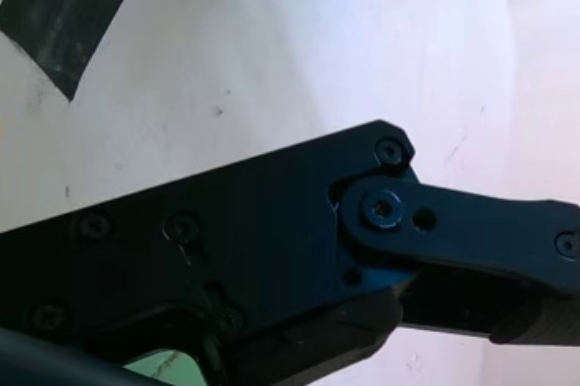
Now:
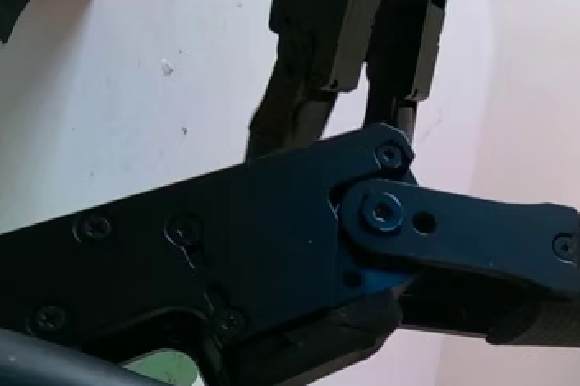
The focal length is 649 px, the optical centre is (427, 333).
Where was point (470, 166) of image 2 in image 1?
[498, 176]
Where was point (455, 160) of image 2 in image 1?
[484, 171]
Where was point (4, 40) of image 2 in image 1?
[70, 98]
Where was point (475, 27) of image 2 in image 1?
[496, 37]
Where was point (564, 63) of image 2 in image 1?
out of view
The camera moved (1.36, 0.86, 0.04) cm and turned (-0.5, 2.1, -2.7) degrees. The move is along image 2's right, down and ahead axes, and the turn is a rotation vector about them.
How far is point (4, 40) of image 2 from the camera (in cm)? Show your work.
Same point in image 1: (70, 98)
Lens distortion: too large to triangulate
Estimated depth ≈ 19.2 cm
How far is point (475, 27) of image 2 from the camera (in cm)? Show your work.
Same point in image 1: (496, 37)
Lens distortion: small
Corrected for the turn = (496, 37) rotated by (0.5, -2.1, 2.7) degrees = (486, 34)
Disparity in x = 486 - 475 = 11 px
Pixels from centre = 486 - 427 = 59 px
Depth = (focal length · move right - pixels from centre · move ahead) / disparity = (649 · 1.36 - 59 · 0.04) / 11 = (882.64 - 2.36) / 11 = 880.28 / 11 = 80.0 cm
